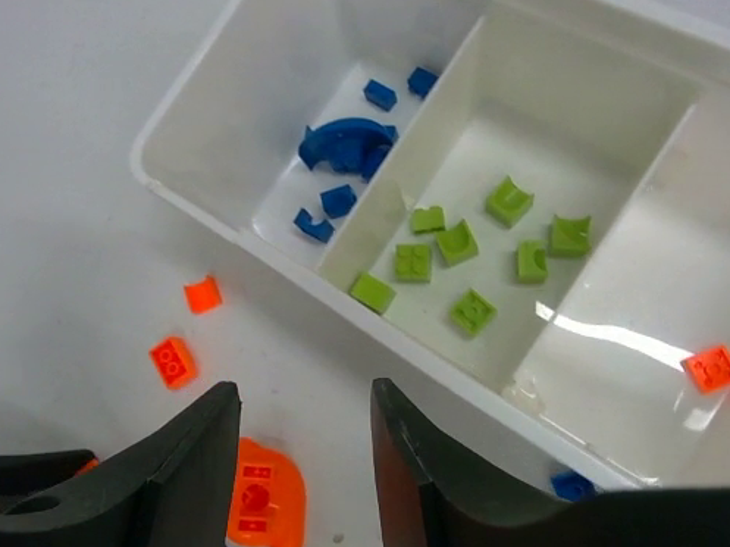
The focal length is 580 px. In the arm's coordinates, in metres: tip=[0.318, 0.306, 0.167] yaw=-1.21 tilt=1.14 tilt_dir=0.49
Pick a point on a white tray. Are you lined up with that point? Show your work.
White tray: at (642, 125)
Going straight down, the gripper lands at: (395, 425)
Gap right in the picture ≈ 0.115 m
Gap up in the picture ≈ 0.114 m
Picture right, in the arm's axes = (cos(yaw), sin(yaw)) = (cos(-1.21), sin(-1.21)) = (0.353, -0.936)
Picture up, in the arm's axes = (-sin(yaw), cos(yaw)) = (0.936, 0.353)
Move = gap right × picture right + gap up × picture up = 0.115 × (0.353, -0.936) + 0.114 × (0.936, 0.353) = (0.147, -0.067) m
New position = tip + move = (0.318, 0.306) + (0.147, -0.067) = (0.465, 0.239) m
Length of the move = √(0.147² + (-0.067)²) = 0.162 m
Lined up (within 0.02 m)? 0.162 ≥ 0.02, so no
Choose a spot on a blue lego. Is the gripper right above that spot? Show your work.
Blue lego: at (382, 96)
Going straight down, the gripper lands at: (395, 425)
Gap right in the picture ≈ 0.004 m
Gap up in the picture ≈ 0.167 m
Picture right, in the arm's axes = (cos(yaw), sin(yaw)) = (cos(-1.21), sin(-1.21)) = (0.353, -0.936)
Picture up, in the arm's axes = (-sin(yaw), cos(yaw)) = (0.936, 0.353)
Move = gap right × picture right + gap up × picture up = 0.004 × (0.353, -0.936) + 0.167 × (0.936, 0.353) = (0.158, 0.055) m
New position = tip + move = (0.318, 0.306) + (0.158, 0.055) = (0.476, 0.361) m
Length of the move = √(0.158² + 0.055²) = 0.167 m
Lined up (within 0.02 m)? 0.167 ≥ 0.02, so no
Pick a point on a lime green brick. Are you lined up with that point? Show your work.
Lime green brick: at (369, 290)
Going straight down, the gripper lands at: (395, 425)
Gap right in the picture ≈ -0.006 m
Gap up in the picture ≈ 0.063 m
Picture right, in the arm's axes = (cos(yaw), sin(yaw)) = (cos(-1.21), sin(-1.21)) = (0.353, -0.936)
Picture up, in the arm's axes = (-sin(yaw), cos(yaw)) = (0.936, 0.353)
Move = gap right × picture right + gap up × picture up = -0.006 × (0.353, -0.936) + 0.063 × (0.936, 0.353) = (0.057, 0.028) m
New position = tip + move = (0.318, 0.306) + (0.057, 0.028) = (0.375, 0.334) m
Length of the move = √(0.057² + 0.028²) = 0.064 m
Lined up (within 0.02 m)? 0.064 ≥ 0.02, so no
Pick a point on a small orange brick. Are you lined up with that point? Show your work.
Small orange brick: at (711, 368)
Going straight down, the gripper lands at: (395, 425)
Gap right in the picture ≈ 0.138 m
Gap up in the picture ≈ 0.020 m
Picture right, in the arm's axes = (cos(yaw), sin(yaw)) = (cos(-1.21), sin(-1.21)) = (0.353, -0.936)
Picture up, in the arm's axes = (-sin(yaw), cos(yaw)) = (0.936, 0.353)
Move = gap right × picture right + gap up × picture up = 0.138 × (0.353, -0.936) + 0.020 × (0.936, 0.353) = (0.067, -0.122) m
New position = tip + move = (0.318, 0.306) + (0.067, -0.122) = (0.385, 0.184) m
Length of the move = √(0.067² + (-0.122)²) = 0.139 m
Lined up (within 0.02 m)? 0.139 ≥ 0.02, so no
